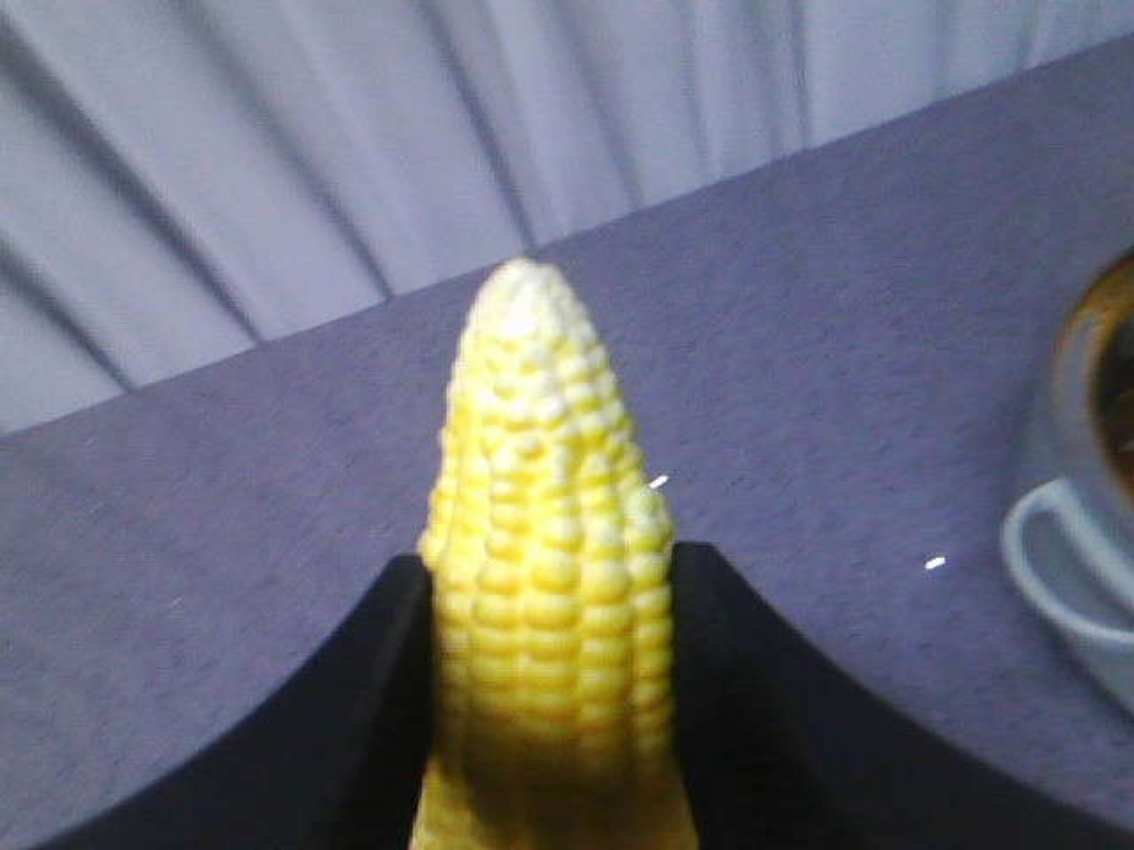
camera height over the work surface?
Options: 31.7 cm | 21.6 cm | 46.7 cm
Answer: 46.7 cm
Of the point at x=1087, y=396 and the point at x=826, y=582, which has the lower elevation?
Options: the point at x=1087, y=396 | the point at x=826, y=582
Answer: the point at x=826, y=582
